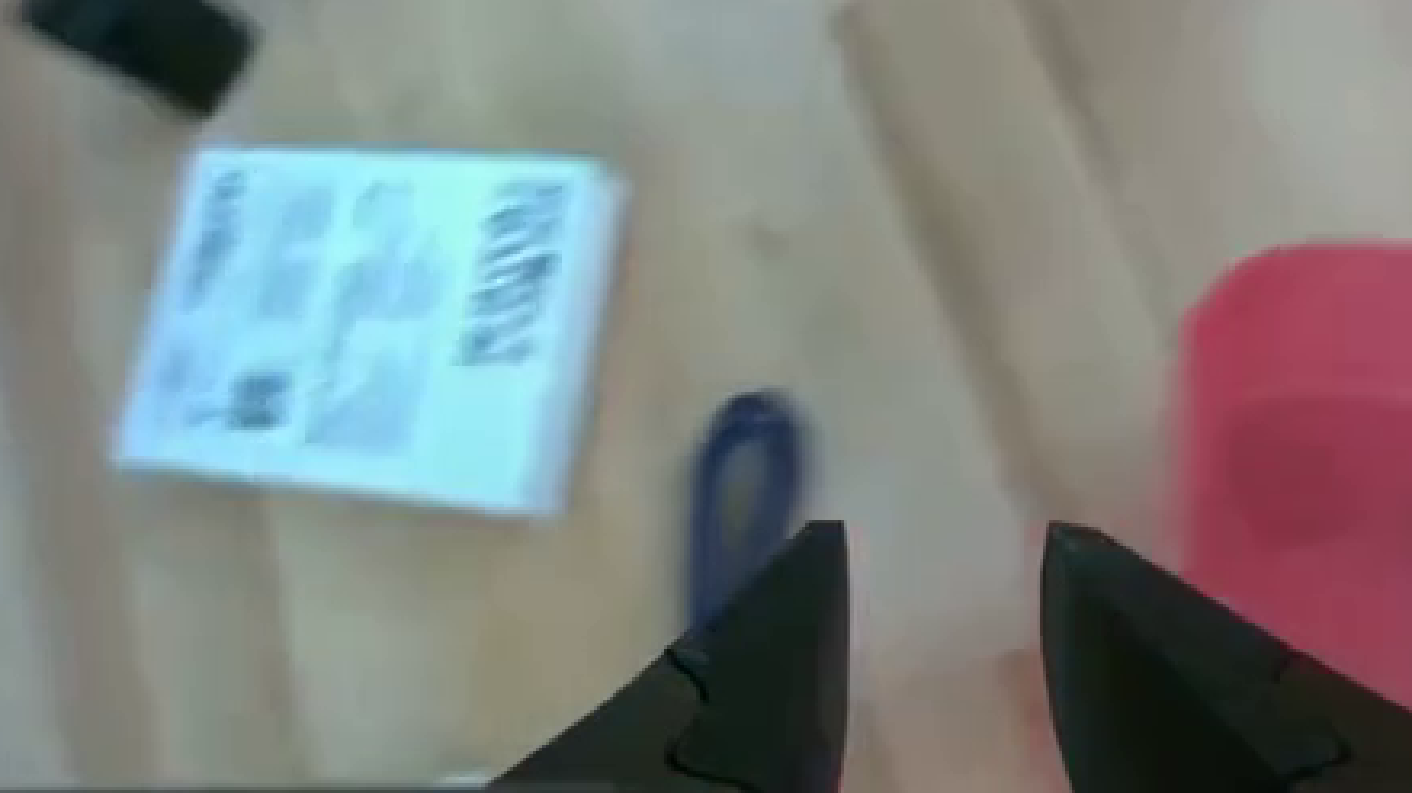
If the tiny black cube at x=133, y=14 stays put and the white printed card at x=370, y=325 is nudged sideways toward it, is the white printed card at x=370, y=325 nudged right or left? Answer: left
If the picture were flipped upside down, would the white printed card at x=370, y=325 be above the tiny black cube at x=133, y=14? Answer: yes
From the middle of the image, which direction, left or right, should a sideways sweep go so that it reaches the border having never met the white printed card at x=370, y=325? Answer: right
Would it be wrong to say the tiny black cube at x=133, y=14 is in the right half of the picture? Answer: yes
